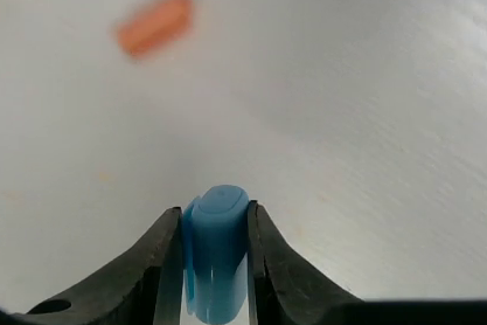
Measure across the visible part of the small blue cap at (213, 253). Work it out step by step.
Actual size ~ 4.4 cm
Edges: (212, 324), (215, 186)
Apparent size = sqrt((215 - 212)**2 + (324 - 186)**2) = 138 px
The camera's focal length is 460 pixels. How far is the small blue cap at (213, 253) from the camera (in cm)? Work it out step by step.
Depth = focal length * actual size / apparent size = 460 * 4.4 / 138 = 14.7 cm
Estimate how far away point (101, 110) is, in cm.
25.9
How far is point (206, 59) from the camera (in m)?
0.239
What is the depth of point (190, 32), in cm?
23.9
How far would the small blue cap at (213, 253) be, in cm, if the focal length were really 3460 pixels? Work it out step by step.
Depth = focal length * actual size / apparent size = 3460 * 4.4 / 138 = 110.3 cm
